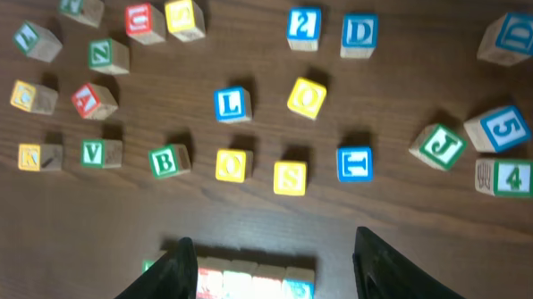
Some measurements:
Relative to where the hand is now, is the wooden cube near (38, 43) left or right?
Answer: Should be left.
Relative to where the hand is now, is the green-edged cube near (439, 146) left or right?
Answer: Should be right.
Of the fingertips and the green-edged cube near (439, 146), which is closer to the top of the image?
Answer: The green-edged cube near (439, 146) is closer to the top edge than the fingertips.
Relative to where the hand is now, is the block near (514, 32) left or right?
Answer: Should be right.
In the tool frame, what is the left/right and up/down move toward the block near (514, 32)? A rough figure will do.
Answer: The sideways and vertical offset from the gripper's axis to the block near (514, 32) is 21 centimeters right and 6 centimeters up.
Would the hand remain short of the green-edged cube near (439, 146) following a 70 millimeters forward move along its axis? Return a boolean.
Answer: true
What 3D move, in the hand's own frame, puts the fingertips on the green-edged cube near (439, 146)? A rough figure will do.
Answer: The gripper should go 15 centimeters right, 3 centimeters down and 16 centimeters forward.
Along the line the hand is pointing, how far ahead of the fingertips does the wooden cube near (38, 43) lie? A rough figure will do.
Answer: Estimated 28 centimeters.
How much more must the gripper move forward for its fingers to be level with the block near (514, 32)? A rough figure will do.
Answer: The block near (514, 32) is 19 centimeters ahead.
